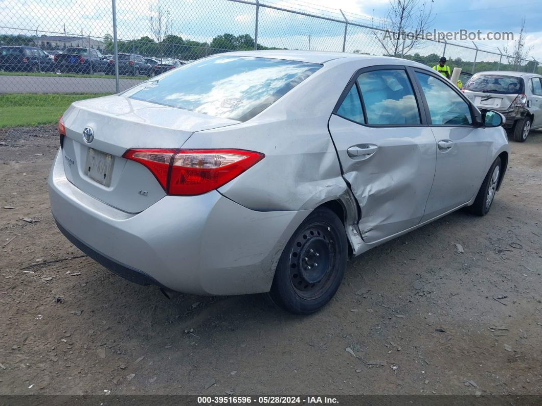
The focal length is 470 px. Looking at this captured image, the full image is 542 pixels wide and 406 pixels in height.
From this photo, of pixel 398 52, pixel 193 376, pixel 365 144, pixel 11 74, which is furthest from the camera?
pixel 398 52

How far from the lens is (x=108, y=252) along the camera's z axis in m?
2.58

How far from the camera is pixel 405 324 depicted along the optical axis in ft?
10.3

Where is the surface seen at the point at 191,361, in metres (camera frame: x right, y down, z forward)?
(-0.45, 0.89, 2.64)

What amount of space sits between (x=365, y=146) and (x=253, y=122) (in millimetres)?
926

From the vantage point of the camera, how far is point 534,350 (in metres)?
2.94

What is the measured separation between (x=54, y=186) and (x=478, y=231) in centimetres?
407

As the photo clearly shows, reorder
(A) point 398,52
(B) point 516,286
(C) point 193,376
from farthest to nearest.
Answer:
(A) point 398,52, (B) point 516,286, (C) point 193,376

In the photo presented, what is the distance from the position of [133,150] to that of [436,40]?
1551cm

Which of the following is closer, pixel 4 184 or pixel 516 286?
pixel 516 286

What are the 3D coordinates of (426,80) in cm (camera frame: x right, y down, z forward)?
(136, -107, 409)

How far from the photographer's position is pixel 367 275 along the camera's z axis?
377 centimetres

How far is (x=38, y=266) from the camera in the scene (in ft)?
11.6

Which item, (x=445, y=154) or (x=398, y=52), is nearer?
(x=445, y=154)

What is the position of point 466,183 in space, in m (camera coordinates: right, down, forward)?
(1.92, -0.19, 4.58)

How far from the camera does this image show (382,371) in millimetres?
2652

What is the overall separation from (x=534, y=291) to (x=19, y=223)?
441 centimetres

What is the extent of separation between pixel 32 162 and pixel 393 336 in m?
5.27

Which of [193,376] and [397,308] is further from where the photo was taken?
[397,308]

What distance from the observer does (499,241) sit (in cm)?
470

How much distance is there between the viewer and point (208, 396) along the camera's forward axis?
2.39 meters

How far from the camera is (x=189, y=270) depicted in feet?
7.91

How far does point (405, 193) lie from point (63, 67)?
27.3 feet
